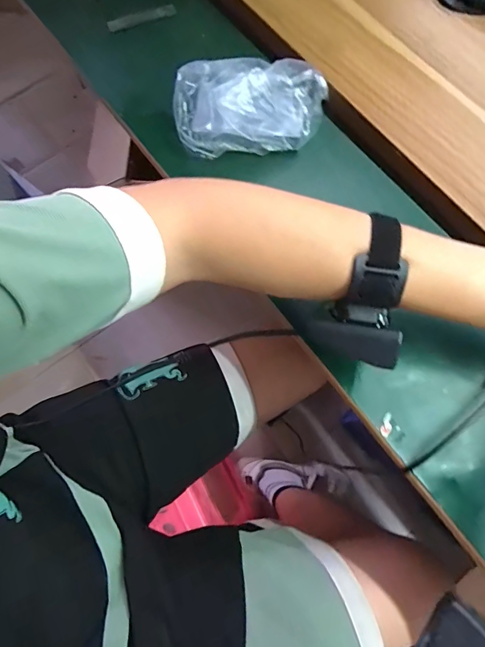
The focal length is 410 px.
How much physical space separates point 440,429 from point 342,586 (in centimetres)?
24.8

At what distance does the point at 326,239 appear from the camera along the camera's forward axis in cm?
27.0

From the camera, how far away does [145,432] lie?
0.48 meters

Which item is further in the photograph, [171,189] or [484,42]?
[484,42]

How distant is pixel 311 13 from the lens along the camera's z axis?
399 millimetres

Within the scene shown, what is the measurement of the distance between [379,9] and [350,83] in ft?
0.34

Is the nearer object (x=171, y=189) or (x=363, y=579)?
(x=171, y=189)

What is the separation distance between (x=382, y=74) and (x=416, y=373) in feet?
0.96

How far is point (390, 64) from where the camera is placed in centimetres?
39.6

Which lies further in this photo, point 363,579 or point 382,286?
point 363,579

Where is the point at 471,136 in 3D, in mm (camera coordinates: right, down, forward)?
(215, -175, 383)

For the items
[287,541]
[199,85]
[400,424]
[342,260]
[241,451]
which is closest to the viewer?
[342,260]

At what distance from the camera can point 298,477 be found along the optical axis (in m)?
0.89

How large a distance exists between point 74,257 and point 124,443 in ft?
0.97

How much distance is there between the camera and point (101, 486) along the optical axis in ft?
1.48

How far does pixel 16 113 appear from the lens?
1323mm

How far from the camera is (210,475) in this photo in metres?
0.92

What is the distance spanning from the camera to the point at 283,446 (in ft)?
3.39

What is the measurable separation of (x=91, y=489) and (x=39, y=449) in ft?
0.23

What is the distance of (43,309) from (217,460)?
15.52 inches

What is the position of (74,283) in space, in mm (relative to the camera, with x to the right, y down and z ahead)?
(-93, -22, 225)

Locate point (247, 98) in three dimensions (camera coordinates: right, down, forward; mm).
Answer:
(5, -203, 370)

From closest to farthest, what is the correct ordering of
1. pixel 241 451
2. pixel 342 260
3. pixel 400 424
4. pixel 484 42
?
pixel 342 260 → pixel 400 424 → pixel 484 42 → pixel 241 451
